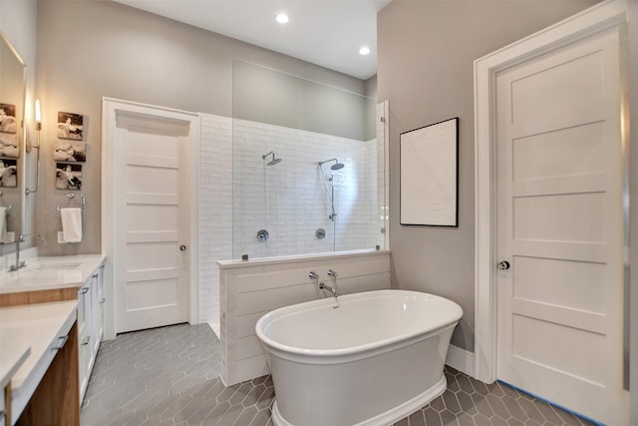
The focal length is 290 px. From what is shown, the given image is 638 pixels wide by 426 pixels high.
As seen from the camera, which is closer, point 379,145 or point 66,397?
point 66,397

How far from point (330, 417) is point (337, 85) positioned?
13.2ft

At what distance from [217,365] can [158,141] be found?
240 cm

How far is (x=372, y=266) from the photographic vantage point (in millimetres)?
2811

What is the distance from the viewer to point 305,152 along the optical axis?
2.71 m

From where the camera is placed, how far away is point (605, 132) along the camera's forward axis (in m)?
1.67

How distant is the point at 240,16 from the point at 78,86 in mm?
1748

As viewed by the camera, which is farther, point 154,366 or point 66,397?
point 154,366

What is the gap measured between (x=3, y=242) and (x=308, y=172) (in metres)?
2.22

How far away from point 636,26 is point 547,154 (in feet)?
2.36

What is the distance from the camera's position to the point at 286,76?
8.78ft

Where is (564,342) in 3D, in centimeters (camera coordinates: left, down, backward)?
(-155, 82, -185)

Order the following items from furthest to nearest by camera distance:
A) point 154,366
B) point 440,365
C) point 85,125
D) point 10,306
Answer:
point 85,125 > point 154,366 > point 440,365 > point 10,306

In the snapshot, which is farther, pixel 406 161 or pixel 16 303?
pixel 406 161

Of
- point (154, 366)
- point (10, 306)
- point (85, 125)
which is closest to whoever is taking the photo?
point (10, 306)

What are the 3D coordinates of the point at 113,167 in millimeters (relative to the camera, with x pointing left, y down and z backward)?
(2029, -452, -2895)

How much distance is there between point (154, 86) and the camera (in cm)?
314

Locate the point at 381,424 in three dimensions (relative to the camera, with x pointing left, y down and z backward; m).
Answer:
(-0.36, 1.22, -1.69)

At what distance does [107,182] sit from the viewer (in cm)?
286

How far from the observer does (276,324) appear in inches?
77.1

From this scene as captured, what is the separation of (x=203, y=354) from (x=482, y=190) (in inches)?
105

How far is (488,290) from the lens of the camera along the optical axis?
2.12 meters

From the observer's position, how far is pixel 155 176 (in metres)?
3.22
